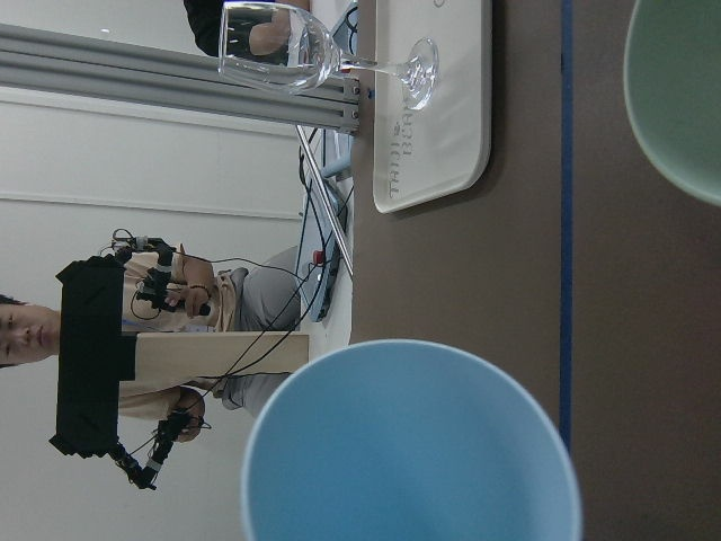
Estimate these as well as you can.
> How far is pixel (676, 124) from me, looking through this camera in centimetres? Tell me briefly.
Around 22.0 centimeters.
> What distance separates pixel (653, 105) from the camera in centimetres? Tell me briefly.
Close to 22.2 centimeters.
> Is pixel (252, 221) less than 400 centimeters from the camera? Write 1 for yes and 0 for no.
1
